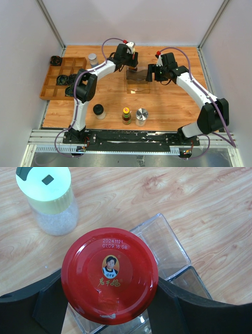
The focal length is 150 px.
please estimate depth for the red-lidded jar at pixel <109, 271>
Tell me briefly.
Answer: Depth: 10.0 cm.
